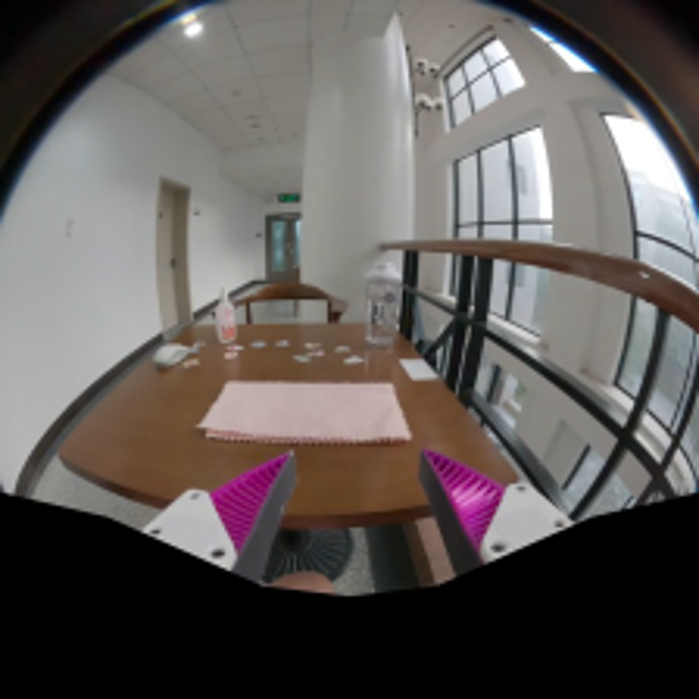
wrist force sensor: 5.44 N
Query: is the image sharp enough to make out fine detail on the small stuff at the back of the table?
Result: No, it's low-res and soft, so the small items there look blurry.
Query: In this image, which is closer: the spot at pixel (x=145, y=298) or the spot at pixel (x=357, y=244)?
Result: the spot at pixel (x=357, y=244)
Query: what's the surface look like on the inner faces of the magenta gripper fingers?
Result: They have a ribbed pattern of parallel ridges.
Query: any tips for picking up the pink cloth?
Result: Pinch it gently at an edge or corner and lift slowly so it doesn't bunch up or unfold.
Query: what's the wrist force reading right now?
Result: The wrist force sensor reads 5.44 N.
